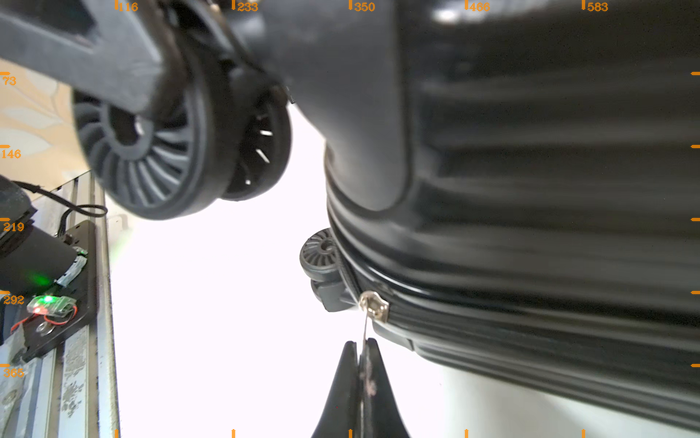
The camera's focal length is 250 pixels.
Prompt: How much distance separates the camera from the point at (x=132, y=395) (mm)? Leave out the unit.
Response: 208

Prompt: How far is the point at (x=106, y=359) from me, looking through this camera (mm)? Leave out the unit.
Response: 234

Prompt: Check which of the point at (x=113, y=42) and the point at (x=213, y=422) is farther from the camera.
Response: point at (x=213, y=422)

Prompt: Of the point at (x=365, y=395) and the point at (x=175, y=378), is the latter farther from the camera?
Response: Yes.

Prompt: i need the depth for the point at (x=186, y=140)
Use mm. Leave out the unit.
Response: 72

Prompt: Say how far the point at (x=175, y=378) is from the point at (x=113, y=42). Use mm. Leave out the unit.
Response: 240

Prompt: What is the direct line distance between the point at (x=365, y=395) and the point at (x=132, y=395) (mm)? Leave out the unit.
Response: 254

